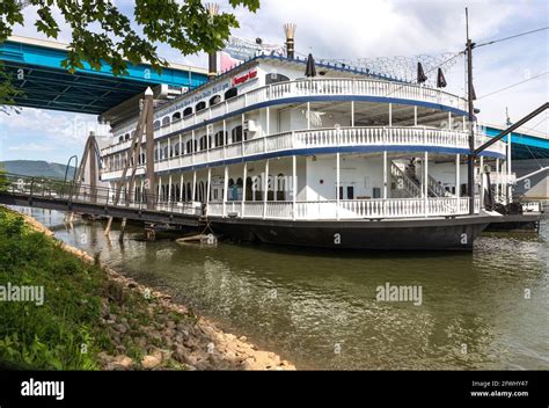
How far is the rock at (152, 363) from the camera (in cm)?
555.9
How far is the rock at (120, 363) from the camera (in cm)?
520.3
